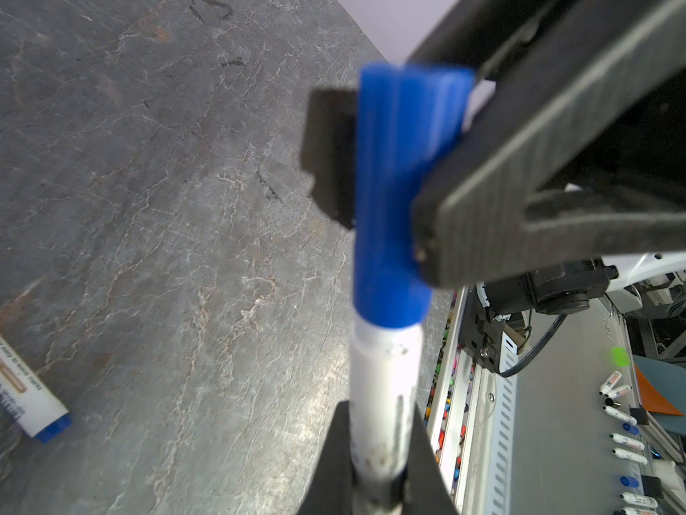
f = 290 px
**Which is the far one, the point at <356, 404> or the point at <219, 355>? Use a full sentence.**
Between the point at <356, 404> and the point at <219, 355>, the object deeper in the scene is the point at <219, 355>.

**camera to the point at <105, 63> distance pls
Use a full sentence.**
The point at <105, 63> lies at roughly 24.0 cm from the camera.

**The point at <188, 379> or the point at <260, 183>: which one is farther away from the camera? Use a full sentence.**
Checking the point at <188, 379> against the point at <260, 183>, the farther from the camera turns out to be the point at <260, 183>.

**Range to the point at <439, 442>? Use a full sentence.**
Relative to the camera, the point at <439, 442> sits at a depth of 29.0 cm.

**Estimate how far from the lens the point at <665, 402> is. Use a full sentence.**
The point at <665, 402> has a depth from the camera of 106.8 cm.

